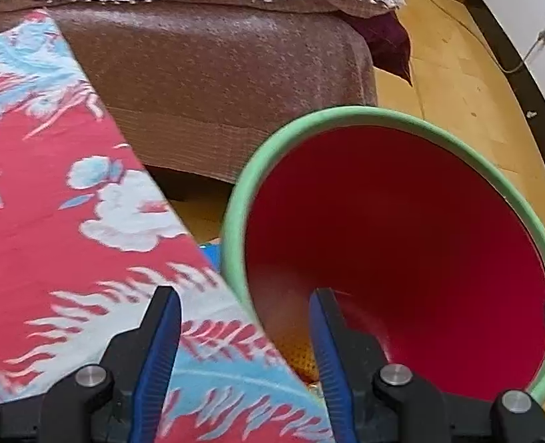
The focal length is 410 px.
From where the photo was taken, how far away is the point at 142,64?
1.827 ft

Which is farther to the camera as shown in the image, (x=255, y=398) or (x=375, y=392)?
(x=255, y=398)

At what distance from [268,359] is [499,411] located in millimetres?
115

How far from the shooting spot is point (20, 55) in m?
0.265

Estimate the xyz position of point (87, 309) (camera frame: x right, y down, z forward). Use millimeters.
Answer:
(-84, 41, 170)

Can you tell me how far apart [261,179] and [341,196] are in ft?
0.368

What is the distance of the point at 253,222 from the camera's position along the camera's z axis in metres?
0.262

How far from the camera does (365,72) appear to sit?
611 mm

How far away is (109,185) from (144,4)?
1.402 ft

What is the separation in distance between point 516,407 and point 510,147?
1379 millimetres

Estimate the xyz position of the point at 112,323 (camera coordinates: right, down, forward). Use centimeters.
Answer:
(-7.0, 4.6, 16.9)

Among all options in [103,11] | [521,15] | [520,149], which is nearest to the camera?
[103,11]

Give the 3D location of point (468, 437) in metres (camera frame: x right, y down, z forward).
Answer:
(0.040, 0.044, 0.069)

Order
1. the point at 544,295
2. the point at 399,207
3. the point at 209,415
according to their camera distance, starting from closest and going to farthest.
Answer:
the point at 209,415 → the point at 544,295 → the point at 399,207

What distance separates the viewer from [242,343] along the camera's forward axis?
0.570ft

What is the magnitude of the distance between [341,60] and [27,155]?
18.72 inches

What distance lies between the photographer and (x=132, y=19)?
0.511 metres

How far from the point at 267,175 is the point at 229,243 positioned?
0.186 ft

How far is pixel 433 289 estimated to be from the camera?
1.274 ft

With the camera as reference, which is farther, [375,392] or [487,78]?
[487,78]

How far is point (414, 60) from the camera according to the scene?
1.369m

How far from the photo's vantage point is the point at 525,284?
27.1 cm

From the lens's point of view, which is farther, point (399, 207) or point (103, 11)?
point (103, 11)
